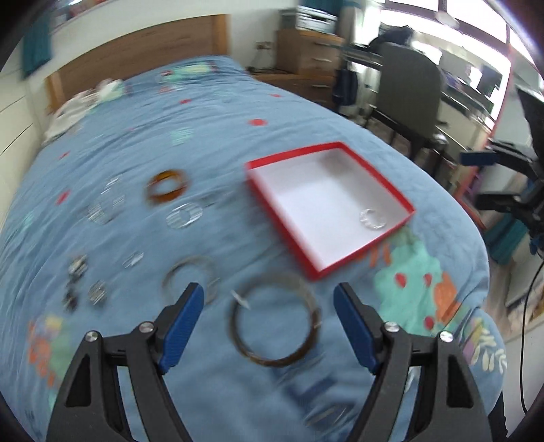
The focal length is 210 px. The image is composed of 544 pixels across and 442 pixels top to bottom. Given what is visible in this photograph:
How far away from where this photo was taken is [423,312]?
0.211m

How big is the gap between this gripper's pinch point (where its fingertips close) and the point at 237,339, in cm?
11.5

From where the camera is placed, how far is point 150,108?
63.2cm

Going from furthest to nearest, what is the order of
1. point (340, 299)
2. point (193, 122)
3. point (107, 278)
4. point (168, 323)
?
point (193, 122) → point (107, 278) → point (340, 299) → point (168, 323)

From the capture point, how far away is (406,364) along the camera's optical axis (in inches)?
1.89

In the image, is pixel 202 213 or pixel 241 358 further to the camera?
pixel 202 213

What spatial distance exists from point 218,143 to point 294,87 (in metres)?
1.480

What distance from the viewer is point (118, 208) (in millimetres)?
299

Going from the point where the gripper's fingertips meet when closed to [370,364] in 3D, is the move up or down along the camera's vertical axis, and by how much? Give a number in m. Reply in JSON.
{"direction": "down", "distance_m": 0.017}

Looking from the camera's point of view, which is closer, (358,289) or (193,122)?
(358,289)

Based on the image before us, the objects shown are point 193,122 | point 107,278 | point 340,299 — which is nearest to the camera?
point 340,299

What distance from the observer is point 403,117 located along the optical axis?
2.668 ft

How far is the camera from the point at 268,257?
25.7cm

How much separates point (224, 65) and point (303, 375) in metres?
1.524

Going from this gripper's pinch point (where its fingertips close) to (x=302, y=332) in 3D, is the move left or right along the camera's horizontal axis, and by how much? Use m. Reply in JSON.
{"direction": "right", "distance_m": 0.037}

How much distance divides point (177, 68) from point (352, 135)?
3.959ft

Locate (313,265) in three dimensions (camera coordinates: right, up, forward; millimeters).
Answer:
(49, -40, 229)

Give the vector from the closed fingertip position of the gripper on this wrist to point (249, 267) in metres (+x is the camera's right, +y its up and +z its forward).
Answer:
(-0.024, -0.011, 0.119)

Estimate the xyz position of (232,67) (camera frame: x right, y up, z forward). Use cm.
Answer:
(-24.3, 104.9, 104.6)

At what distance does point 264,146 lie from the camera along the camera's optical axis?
0.422 metres

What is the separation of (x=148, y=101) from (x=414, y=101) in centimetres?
126.9

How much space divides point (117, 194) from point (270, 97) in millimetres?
642

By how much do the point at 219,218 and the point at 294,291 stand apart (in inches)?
5.68

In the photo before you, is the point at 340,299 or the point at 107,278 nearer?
the point at 340,299

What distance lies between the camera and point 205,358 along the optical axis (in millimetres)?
186

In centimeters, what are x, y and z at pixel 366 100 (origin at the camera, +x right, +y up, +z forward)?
(91.3, 121.0, 153.2)

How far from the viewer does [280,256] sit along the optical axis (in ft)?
0.847
